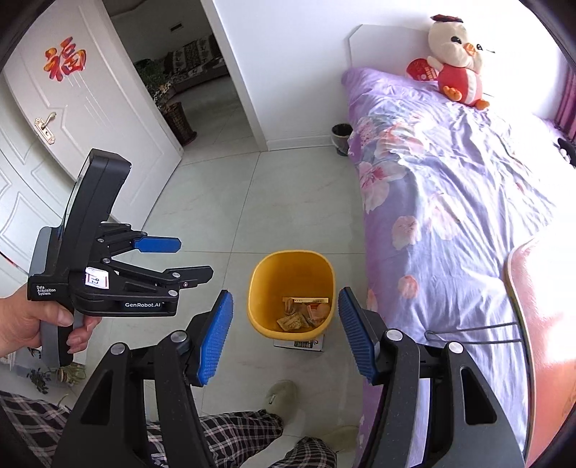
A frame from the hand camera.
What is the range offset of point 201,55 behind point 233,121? 119.7 centimeters
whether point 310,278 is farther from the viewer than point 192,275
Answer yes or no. yes
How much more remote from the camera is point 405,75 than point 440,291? 48.0 centimeters
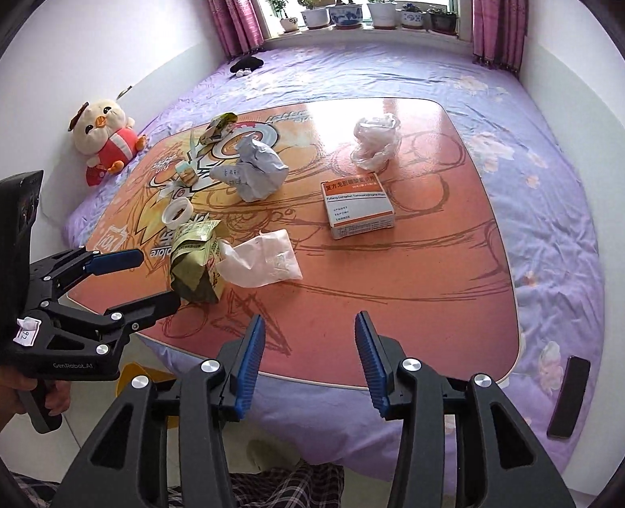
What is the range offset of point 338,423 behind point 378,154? 10.8 centimeters
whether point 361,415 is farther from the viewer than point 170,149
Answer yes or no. no
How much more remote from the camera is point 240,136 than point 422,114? 5.0 centimeters
